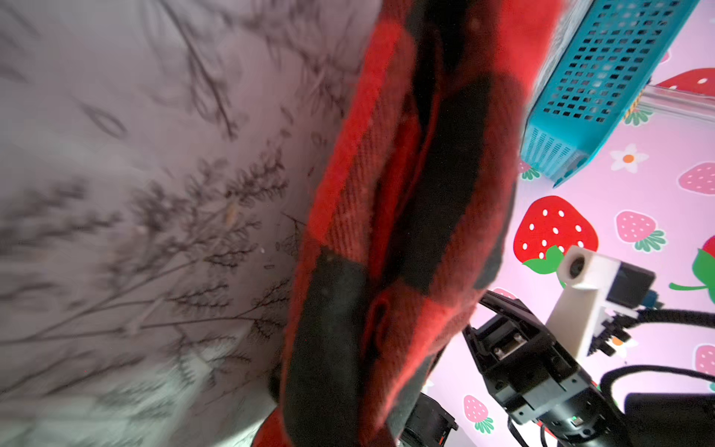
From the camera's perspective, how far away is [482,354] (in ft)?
0.71

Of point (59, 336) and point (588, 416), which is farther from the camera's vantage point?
point (588, 416)

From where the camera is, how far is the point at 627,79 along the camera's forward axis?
1.068ft

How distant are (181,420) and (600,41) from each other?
0.58 m

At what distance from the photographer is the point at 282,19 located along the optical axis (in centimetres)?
5.0

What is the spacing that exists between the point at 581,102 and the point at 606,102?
0.085 feet

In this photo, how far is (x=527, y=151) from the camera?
529 millimetres

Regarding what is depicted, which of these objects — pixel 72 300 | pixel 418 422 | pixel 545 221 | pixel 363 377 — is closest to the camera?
pixel 72 300

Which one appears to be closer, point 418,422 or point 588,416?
point 588,416

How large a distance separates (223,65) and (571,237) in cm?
77.7

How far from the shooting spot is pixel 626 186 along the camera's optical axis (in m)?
0.54

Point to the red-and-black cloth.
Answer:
[406, 194]

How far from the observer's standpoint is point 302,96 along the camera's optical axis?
6.2 cm

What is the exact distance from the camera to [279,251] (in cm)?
8.6

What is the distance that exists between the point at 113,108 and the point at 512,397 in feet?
0.89

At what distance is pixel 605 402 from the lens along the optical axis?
0.702 ft

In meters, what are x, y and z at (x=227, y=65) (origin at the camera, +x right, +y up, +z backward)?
(-0.023, 0.029, -0.047)

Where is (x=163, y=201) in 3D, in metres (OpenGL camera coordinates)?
(-0.037, 0.006, -0.050)
